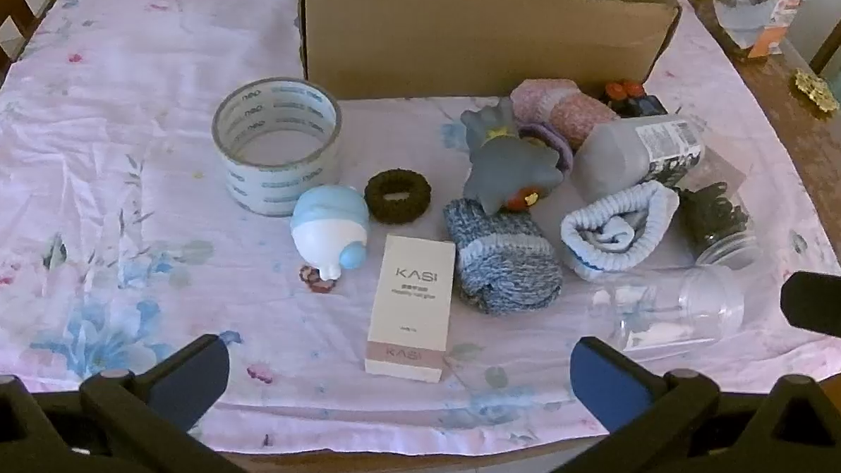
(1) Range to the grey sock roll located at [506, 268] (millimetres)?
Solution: 271 mm.
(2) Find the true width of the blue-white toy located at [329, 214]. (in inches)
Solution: 1.7 in.
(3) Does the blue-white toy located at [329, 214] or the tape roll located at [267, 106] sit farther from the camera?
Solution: The tape roll.
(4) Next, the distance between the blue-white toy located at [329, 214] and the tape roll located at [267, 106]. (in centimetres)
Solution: 11.4 cm.
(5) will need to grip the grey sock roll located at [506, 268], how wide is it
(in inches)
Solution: 2.2 in.
